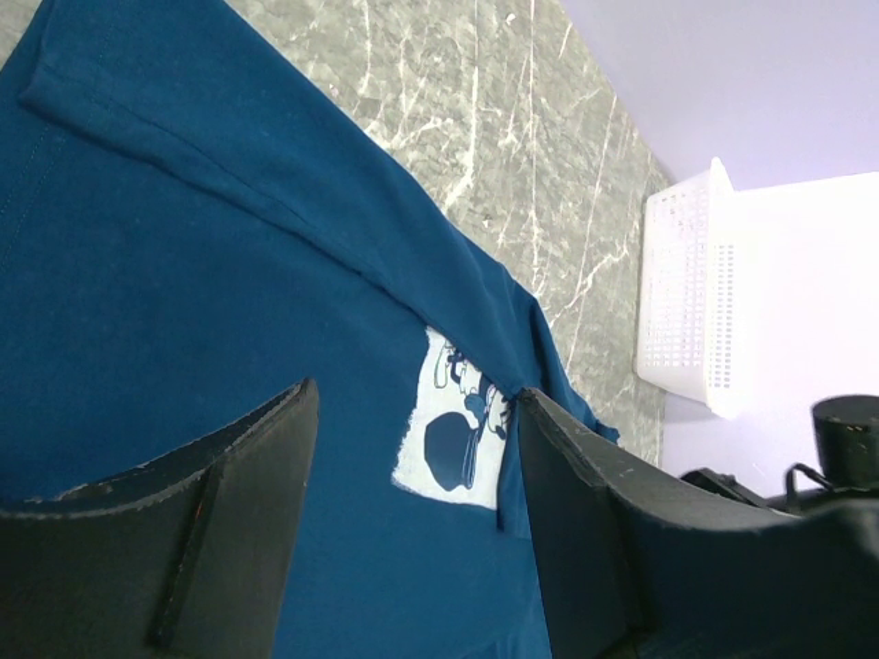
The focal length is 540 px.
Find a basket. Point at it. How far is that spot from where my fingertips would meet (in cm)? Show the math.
Where the fingertips would meet: pixel (416, 397), depth ≈ 14.9 cm
Basket: pixel (688, 319), depth ≈ 72.2 cm
Forward = object depth - fingertip depth = 72.2 - 14.9 = 57.3 cm
Right of the fingertips ≈ 34.5 cm
Down from the fingertips ≈ -3.6 cm
Straight-line distance = √(forward² + right² + down²) = √(57.3² + 34.5² + (-3.6)²) = 67.0 cm
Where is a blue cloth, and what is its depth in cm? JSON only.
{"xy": [214, 246], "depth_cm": 25.7}
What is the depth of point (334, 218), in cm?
31.1
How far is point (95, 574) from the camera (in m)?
0.056
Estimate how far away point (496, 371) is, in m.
0.448
